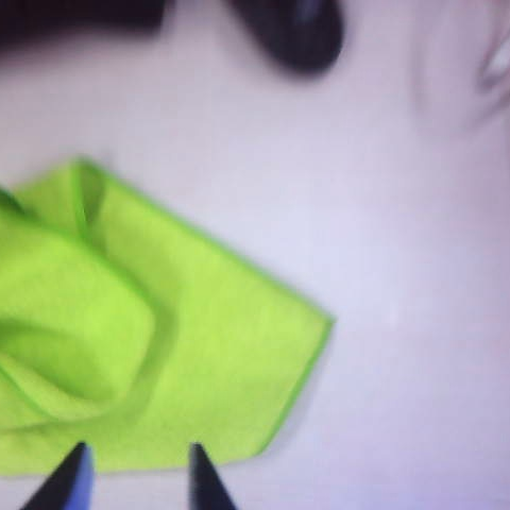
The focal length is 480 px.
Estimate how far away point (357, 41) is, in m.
0.324
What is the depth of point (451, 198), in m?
0.300
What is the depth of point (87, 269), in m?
0.259
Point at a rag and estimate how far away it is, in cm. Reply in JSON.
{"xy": [94, 330], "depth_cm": 26.0}
